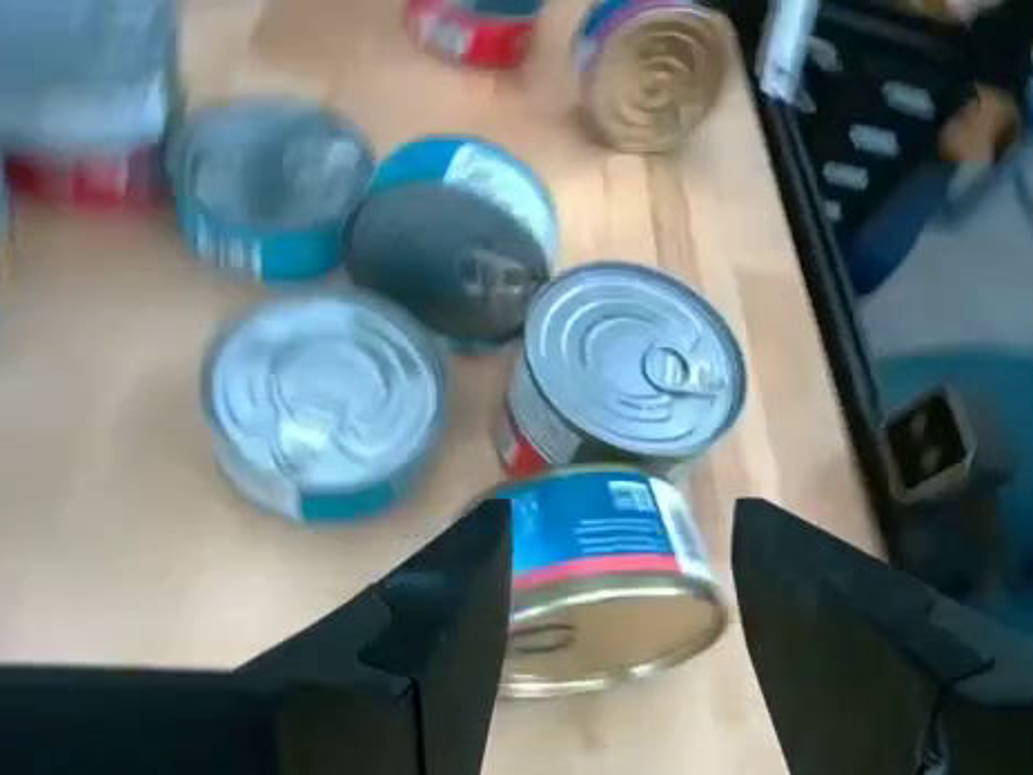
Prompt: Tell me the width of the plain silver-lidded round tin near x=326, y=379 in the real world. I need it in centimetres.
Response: 8cm

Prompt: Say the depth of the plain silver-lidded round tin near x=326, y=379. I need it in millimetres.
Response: 261mm

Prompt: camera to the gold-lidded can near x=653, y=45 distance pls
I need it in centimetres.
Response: 39cm

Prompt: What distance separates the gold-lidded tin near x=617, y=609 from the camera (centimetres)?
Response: 20cm

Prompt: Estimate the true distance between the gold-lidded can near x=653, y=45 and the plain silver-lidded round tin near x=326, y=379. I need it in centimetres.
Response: 27cm

